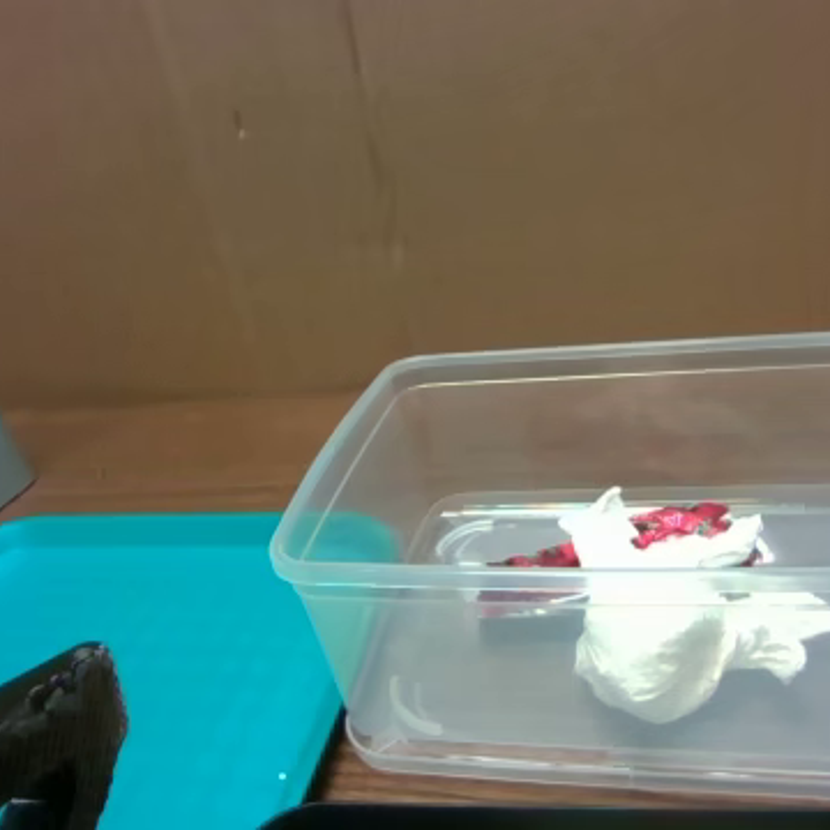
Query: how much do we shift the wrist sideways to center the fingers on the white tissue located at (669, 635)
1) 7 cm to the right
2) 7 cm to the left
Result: 1
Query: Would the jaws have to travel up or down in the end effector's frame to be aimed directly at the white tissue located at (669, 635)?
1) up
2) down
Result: 2
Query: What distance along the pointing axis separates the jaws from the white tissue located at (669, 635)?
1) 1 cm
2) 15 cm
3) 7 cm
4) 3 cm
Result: 2
